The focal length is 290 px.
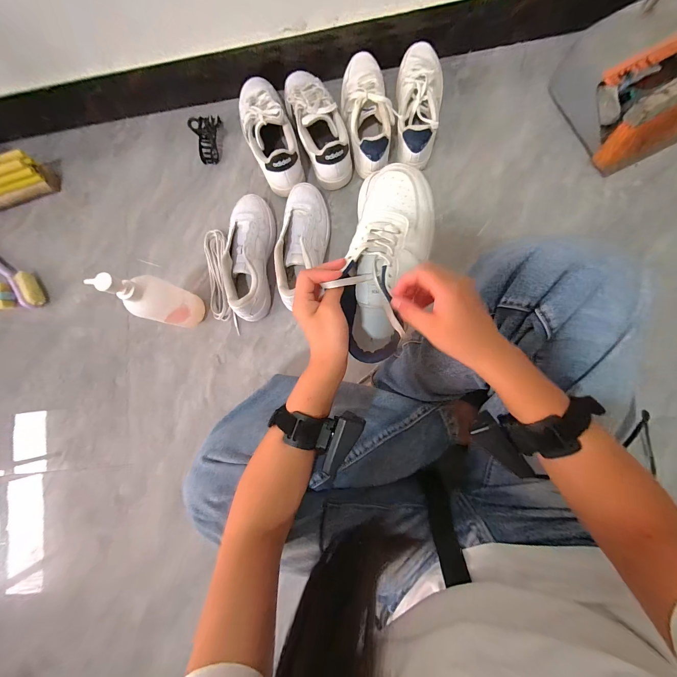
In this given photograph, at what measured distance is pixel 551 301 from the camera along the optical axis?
0.300 metres

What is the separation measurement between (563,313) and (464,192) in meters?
0.413

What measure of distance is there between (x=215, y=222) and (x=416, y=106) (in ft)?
1.545

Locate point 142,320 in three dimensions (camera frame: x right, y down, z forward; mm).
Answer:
(-439, -39, 646)

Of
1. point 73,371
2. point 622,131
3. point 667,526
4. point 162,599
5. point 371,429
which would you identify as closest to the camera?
point 667,526

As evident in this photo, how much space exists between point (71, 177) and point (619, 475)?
1.118 m

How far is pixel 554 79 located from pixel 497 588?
88.4 cm

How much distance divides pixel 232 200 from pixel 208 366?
0.373 meters

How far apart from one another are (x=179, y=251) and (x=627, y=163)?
0.930 m

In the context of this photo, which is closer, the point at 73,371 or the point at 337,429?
the point at 337,429

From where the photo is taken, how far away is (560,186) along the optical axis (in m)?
0.576

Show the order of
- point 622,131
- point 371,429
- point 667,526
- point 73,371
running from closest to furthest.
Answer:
point 667,526 < point 371,429 < point 622,131 < point 73,371

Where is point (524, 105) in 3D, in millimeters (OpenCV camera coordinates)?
(384, -480, 596)

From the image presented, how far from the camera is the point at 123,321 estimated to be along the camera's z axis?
64.8 centimetres

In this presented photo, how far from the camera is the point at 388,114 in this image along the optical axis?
1.770 ft

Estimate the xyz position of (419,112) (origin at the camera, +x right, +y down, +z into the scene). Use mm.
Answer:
(154, -429, 548)

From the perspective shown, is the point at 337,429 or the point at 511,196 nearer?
the point at 337,429

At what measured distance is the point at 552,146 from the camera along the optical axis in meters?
0.582

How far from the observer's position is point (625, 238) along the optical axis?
54.6 cm

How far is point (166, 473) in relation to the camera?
0.581 metres

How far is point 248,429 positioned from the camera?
389 millimetres

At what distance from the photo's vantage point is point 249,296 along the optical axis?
21.18 inches

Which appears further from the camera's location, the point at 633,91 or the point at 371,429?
the point at 633,91
